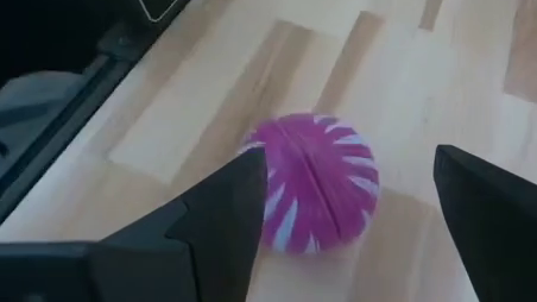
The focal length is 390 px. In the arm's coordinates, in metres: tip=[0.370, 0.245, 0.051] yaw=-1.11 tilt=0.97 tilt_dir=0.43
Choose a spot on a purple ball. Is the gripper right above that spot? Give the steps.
Purple ball: at (322, 190)
Spot straight below the gripper: (343, 191)
Gap right in the picture ≈ -0.007 m
Gap up in the picture ≈ -0.001 m
Picture right, in the arm's axes = (cos(yaw), sin(yaw)) = (cos(-1.11), sin(-1.11)) = (0.445, -0.896)
Picture up, in the arm's axes = (-sin(yaw), cos(yaw)) = (0.896, 0.445)
Move = gap right · picture right + gap up · picture up = -0.007 · (0.445, -0.896) + (-0.001) · (0.896, 0.445) = (-0.004, 0.006) m
New position = tip + move = (0.370, 0.245) + (-0.004, 0.006) = (0.366, 0.251) m
Length of the move = √((-0.004)² + 0.006²) = 0.007 m
Lined up (within 0.02 m)? 0.007 < 0.02, so yes
